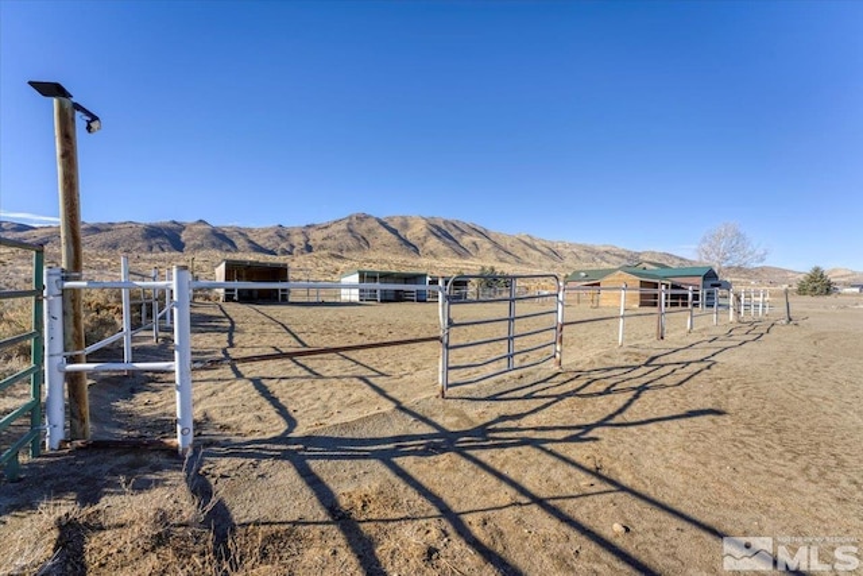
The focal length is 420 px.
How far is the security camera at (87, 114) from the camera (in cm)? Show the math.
Opposite edges: (75, 101), (93, 133)
Physical size ≈ 32.4 cm
Size in pixels = √((93 − 75)² + (133 − 101)²) = 37 px
Distance from the camera = focal length × physical size / size in pixels = 420 × 32.4 / 37 = 367.8 cm
